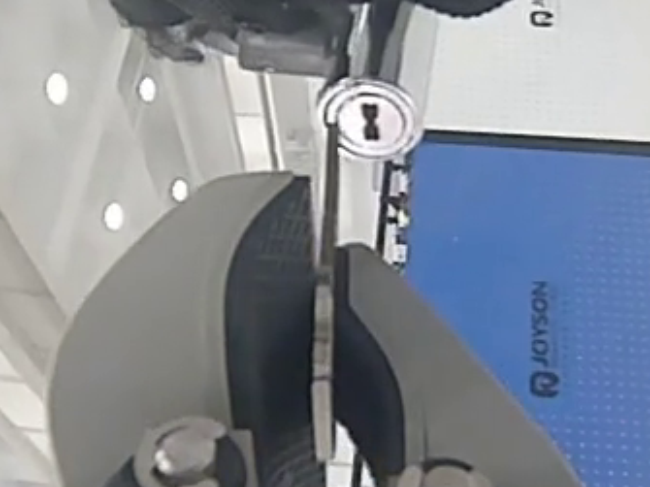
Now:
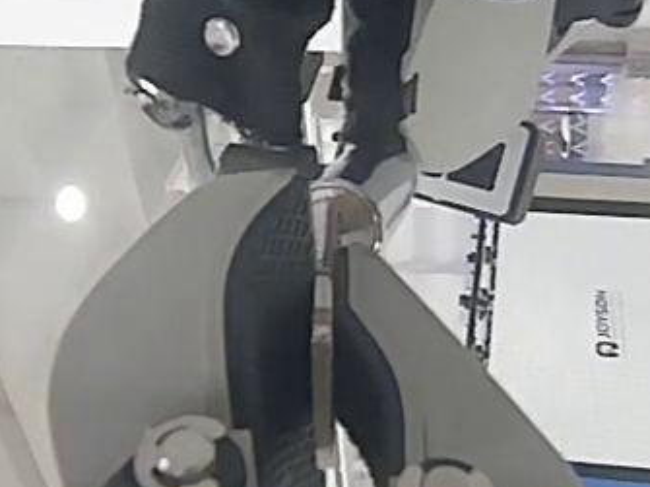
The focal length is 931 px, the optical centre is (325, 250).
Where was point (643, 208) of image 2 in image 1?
out of view
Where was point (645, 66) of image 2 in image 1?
out of view
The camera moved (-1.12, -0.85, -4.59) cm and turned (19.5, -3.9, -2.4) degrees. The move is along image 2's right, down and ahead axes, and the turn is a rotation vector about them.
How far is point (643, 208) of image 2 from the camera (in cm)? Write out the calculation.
Match in image 1: out of view, so can't triangulate
Depth by eye ~ 401.0 cm
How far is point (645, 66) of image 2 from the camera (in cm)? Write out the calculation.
Match in image 1: out of view, so can't triangulate
Depth by eye ~ 475.5 cm
